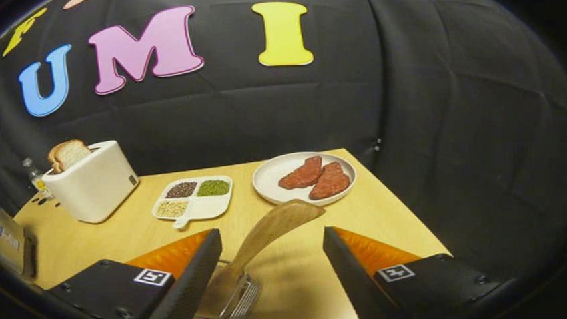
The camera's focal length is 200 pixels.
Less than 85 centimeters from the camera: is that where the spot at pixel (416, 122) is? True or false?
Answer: true
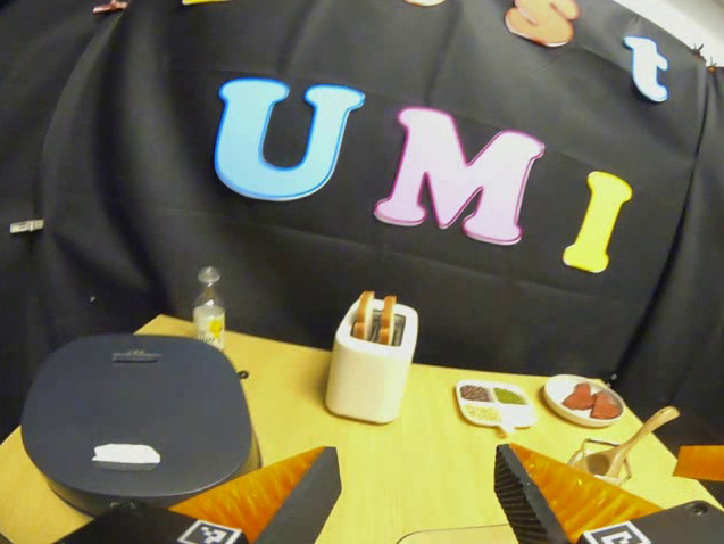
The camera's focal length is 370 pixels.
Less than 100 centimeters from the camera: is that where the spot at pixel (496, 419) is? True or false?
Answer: true
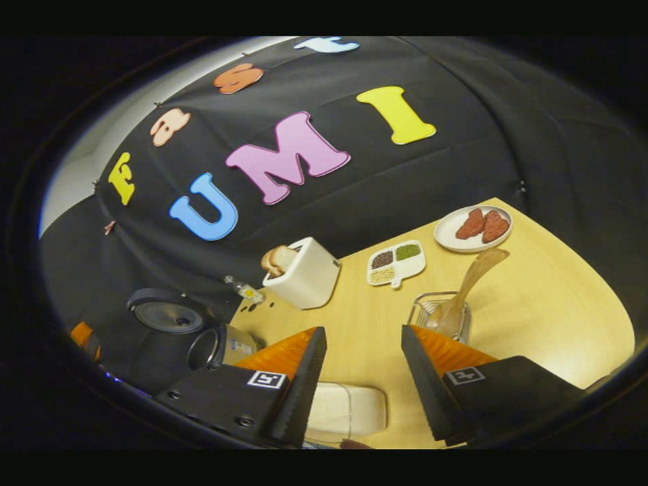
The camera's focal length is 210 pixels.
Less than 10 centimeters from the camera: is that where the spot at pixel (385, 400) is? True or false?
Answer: false
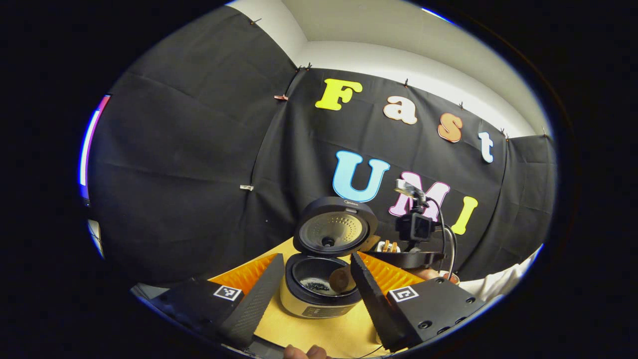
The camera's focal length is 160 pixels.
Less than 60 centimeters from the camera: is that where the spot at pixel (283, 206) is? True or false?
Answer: false
